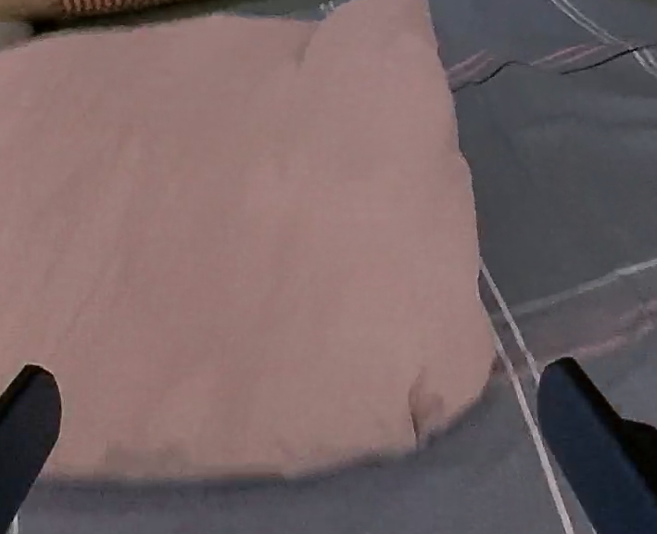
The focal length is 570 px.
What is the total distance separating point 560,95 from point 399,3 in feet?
0.72

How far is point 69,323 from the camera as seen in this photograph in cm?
27.8

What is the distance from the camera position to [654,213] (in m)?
0.38

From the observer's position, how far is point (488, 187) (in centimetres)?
43.3

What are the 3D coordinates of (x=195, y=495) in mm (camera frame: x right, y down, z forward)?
(-70, 125, 288)

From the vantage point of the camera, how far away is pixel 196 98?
34.8 cm

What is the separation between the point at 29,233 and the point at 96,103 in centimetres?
10.3

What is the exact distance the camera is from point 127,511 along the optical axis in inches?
11.18

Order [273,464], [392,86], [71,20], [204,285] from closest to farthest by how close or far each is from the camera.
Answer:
1. [273,464]
2. [204,285]
3. [392,86]
4. [71,20]

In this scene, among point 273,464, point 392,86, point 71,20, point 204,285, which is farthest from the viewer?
point 71,20

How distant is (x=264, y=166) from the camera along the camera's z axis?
31.8 cm

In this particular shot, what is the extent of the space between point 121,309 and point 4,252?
86 mm

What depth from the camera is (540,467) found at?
27.1 cm

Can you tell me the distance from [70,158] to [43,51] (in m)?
0.12

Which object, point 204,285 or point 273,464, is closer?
point 273,464

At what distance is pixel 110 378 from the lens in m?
0.27

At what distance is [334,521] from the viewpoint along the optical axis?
0.27 m

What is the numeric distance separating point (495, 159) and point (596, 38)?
0.29m

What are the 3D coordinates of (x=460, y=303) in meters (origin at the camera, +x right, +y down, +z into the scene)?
(0.062, 0.018, 0.268)

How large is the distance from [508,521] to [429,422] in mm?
68

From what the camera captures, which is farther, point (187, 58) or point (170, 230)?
point (187, 58)

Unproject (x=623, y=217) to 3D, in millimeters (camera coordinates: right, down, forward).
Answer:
(218, -32, 383)

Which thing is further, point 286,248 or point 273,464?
point 286,248
